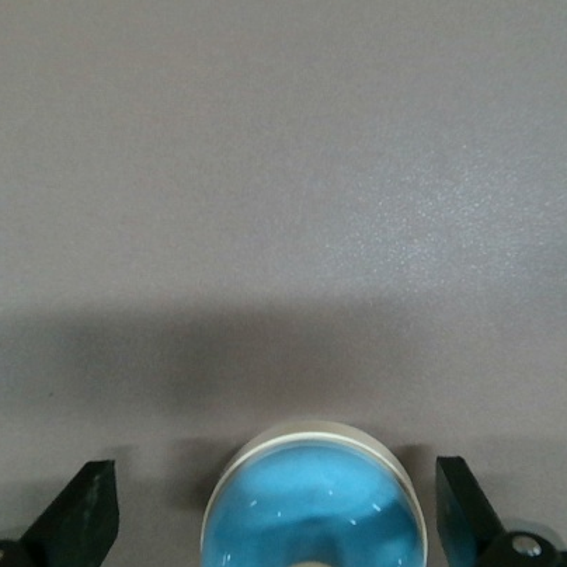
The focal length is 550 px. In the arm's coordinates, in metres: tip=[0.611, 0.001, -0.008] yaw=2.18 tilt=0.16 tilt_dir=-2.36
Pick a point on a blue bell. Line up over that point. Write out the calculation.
Blue bell: at (313, 514)
Where the gripper would land: (276, 469)
Gap right in the picture ≈ 0.012 m
Gap up in the picture ≈ 0.000 m
Picture right, in the arm's axes = (cos(yaw), sin(yaw)) = (cos(2.18), sin(2.18)) = (-0.572, 0.820)
Picture up, in the arm's axes = (-sin(yaw), cos(yaw)) = (-0.820, -0.572)
Move = gap right × picture right + gap up × picture up = 0.012 × (-0.572, 0.820) + 0.000 × (-0.820, -0.572) = (-0.007, 0.010) m
New position = tip + move = (0.611, 0.001) + (-0.007, 0.010) = (0.604, 0.011) m
Distance to move = √((-0.007)² + 0.010²) = 0.012 m
Already lined up (within 0.02 m)? 0.012 < 0.02, so yes
